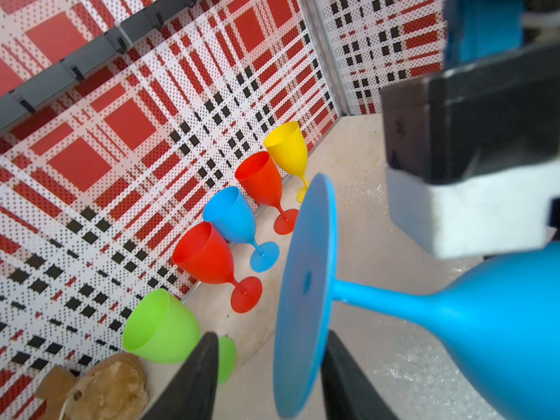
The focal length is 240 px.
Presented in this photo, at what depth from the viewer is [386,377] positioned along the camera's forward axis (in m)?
0.301

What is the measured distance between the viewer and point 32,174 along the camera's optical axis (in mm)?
377

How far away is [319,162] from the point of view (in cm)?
67.7

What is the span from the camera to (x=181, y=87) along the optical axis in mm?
509

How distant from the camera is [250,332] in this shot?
0.430 meters

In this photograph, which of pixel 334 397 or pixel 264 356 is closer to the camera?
pixel 334 397

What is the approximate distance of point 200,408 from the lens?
75 mm

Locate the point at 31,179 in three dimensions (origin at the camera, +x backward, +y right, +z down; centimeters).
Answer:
(-37.8, -41.8, -4.8)

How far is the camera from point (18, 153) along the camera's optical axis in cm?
36.0

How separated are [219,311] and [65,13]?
1.824 ft

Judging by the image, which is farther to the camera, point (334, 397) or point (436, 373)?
point (436, 373)

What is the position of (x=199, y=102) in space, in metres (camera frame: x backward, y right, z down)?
(-0.544, -0.188, -0.235)

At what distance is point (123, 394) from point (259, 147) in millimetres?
585

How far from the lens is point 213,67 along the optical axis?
0.547 meters

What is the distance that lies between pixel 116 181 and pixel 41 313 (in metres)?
0.265

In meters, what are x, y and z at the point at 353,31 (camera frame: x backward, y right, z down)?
(-0.654, 0.196, -0.452)

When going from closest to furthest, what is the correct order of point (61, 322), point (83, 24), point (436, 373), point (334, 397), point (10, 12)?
point (334, 397), point (436, 373), point (10, 12), point (83, 24), point (61, 322)

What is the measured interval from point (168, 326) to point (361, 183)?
44.9 centimetres

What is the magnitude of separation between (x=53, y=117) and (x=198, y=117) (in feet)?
0.861

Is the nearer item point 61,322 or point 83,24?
point 83,24

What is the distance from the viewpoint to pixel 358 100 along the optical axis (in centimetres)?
79.0

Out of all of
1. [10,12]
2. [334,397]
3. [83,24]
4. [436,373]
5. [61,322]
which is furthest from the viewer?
[61,322]

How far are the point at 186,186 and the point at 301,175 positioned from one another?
27.7 cm
